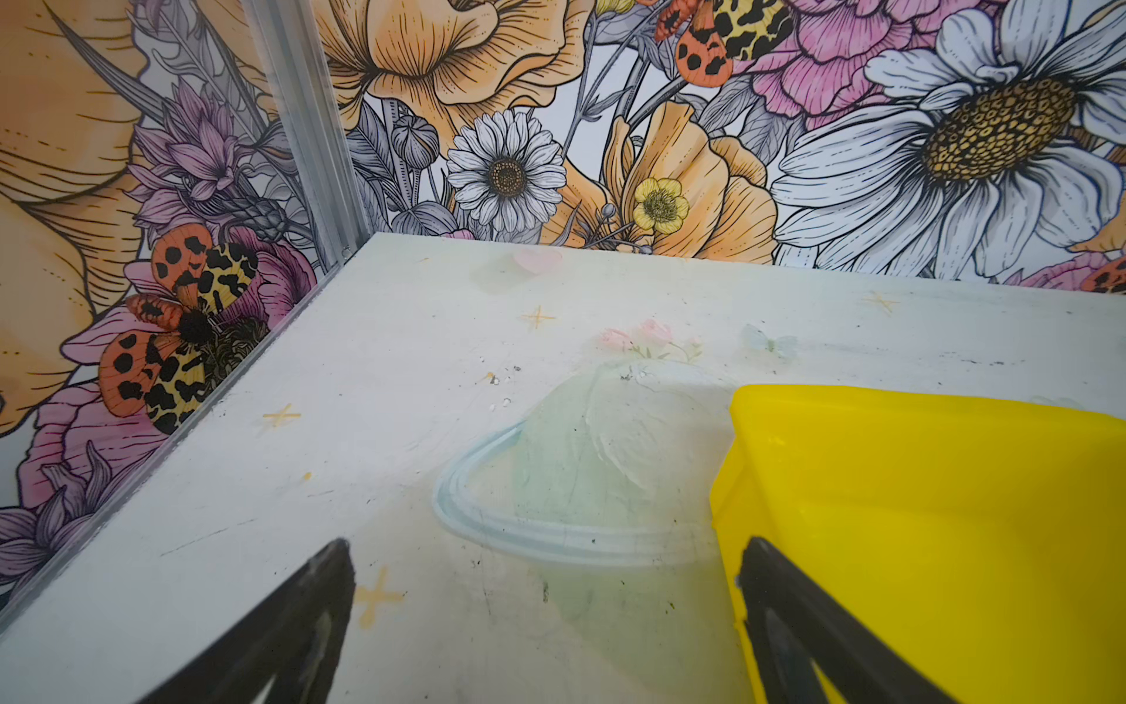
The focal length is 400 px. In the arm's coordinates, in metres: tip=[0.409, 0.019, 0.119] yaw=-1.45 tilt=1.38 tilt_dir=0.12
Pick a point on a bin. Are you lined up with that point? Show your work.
Bin: at (913, 517)
Spot straight below the gripper: (540, 699)
Gap right in the picture ≈ 0.201 m
Gap up in the picture ≈ 0.068 m
Picture right, in the arm's axes = (cos(yaw), sin(yaw)) = (cos(-1.45), sin(-1.45)) = (0.121, -0.993)
Picture up, in the arm's axes = (-sin(yaw), cos(yaw)) = (0.993, 0.121)
Move = gap right × picture right + gap up × picture up = 0.201 × (0.121, -0.993) + 0.068 × (0.993, 0.121) = (0.092, -0.191) m
Target = tip + move = (0.409, 0.019) + (0.092, -0.191) = (0.501, -0.172) m
Distance to move = √(0.092² + (-0.191)²) = 0.212 m
Lined up (within 0.02 m)? 0.212 ≥ 0.02, so no
